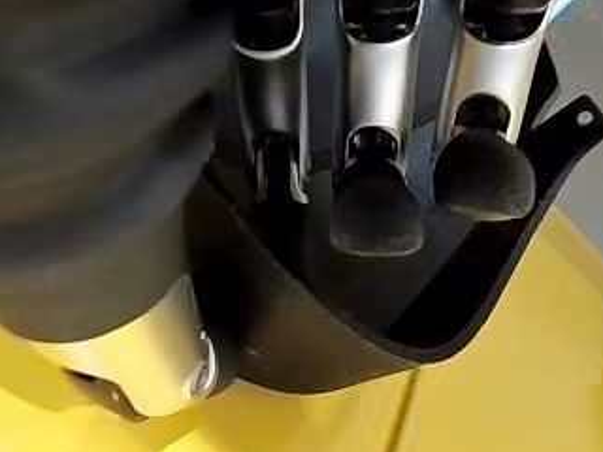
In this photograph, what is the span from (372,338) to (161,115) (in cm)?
7.7

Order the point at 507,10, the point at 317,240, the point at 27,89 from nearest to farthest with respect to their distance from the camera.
the point at 27,89 < the point at 507,10 < the point at 317,240

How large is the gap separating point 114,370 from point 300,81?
0.253ft

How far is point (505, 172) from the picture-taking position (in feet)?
0.416

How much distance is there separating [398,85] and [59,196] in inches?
3.58

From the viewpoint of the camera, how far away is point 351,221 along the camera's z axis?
0.127m

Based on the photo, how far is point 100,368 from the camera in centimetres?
10.0

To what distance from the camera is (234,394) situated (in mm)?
178

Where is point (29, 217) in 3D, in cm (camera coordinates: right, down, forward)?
(-3.1, -0.1, 6.9)

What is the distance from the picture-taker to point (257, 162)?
0.148 metres

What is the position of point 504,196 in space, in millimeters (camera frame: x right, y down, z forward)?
(43, -6, 126)

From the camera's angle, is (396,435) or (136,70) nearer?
(136,70)

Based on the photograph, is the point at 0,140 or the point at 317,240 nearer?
the point at 0,140

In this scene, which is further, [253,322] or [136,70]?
[253,322]

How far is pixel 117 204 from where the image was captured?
0.074 metres

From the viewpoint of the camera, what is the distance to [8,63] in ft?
0.183

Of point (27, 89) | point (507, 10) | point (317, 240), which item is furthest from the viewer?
point (317, 240)

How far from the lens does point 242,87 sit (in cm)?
13.9

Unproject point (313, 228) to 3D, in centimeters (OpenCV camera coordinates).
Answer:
(0.4, 0.1, 18.6)

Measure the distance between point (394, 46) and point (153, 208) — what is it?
78 millimetres

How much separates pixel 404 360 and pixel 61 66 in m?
0.102

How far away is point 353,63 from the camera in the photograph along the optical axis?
0.138 m
